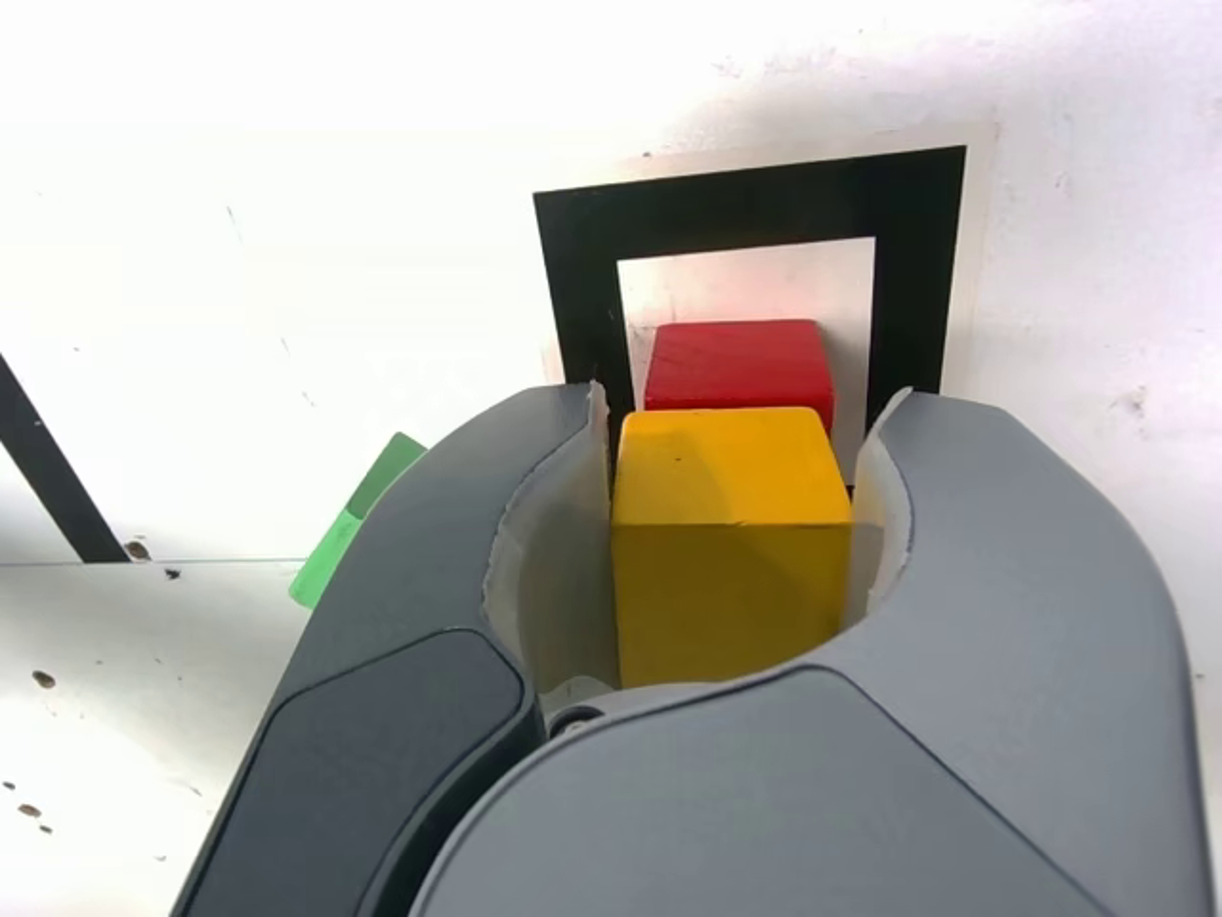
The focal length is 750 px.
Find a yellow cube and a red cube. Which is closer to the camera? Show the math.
Yellow cube: pixel (732, 520), depth ≈ 12.0 cm
Red cube: pixel (711, 363), depth ≈ 16.9 cm
Depths: 12.0 < 16.9
Answer: yellow cube
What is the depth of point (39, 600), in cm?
28.1
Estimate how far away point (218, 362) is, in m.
0.21
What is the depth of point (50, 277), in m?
0.20
